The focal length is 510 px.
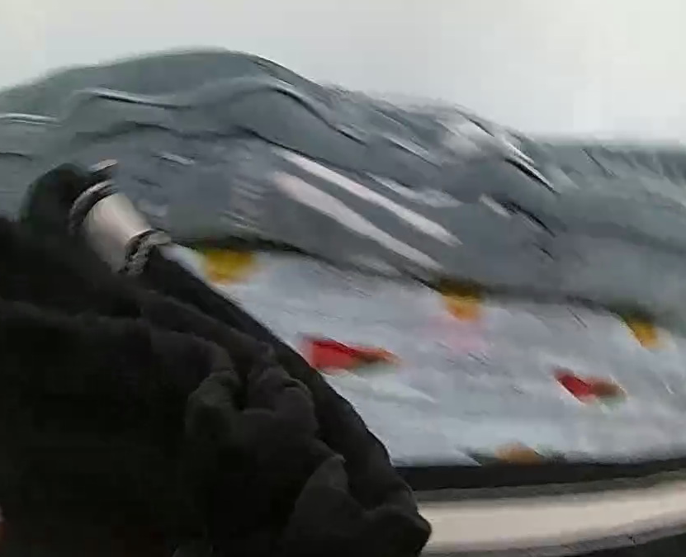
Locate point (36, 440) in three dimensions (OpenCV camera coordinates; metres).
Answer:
(-0.076, 0.038, 0.105)

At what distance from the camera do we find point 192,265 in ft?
1.622

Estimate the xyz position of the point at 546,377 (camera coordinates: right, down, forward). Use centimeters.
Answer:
(20.2, 8.9, 46.7)

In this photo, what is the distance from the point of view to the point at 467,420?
1.281 feet

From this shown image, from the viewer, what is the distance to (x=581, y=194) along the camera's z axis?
1.672ft

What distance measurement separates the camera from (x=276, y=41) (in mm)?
694

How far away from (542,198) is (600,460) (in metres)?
0.268

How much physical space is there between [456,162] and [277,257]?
210 millimetres

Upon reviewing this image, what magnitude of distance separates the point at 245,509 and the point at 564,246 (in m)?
0.485

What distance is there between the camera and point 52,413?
0.352 feet

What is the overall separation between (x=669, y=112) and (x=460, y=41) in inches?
15.21

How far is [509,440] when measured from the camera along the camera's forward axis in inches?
14.78

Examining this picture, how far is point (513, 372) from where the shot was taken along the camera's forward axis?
18.20 inches

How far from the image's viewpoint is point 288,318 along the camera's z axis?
0.468 metres

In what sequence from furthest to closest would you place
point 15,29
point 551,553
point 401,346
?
point 15,29
point 401,346
point 551,553

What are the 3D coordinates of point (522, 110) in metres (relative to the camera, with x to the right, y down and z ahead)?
(0.282, -0.270, 0.735)

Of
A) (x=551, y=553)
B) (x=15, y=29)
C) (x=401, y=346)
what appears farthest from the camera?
(x=15, y=29)

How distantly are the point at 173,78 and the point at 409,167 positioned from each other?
0.277m

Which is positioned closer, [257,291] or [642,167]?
[257,291]

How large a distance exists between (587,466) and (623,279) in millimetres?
248

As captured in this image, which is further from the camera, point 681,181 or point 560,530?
point 681,181

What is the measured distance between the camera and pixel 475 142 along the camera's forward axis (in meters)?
0.539

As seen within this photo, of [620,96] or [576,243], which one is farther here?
[620,96]
